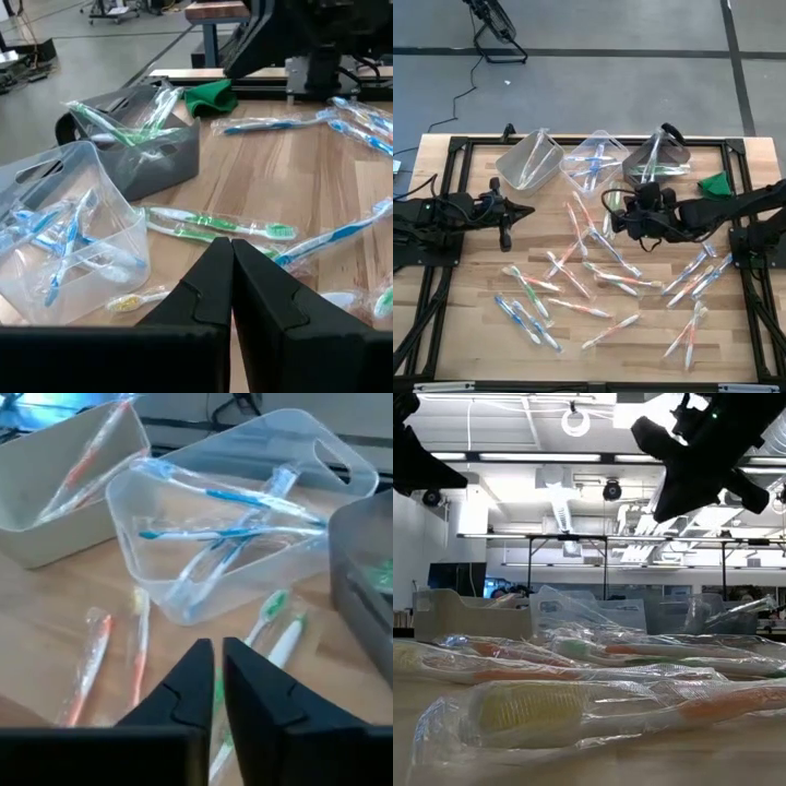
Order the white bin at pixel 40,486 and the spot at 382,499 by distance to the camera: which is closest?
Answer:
The spot at 382,499.
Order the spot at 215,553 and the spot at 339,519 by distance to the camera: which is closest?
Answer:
The spot at 339,519.
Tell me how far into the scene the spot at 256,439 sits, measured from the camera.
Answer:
34.1 cm.
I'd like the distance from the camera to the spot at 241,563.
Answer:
33.4 cm.
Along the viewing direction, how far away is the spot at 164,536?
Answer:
33.8 cm.
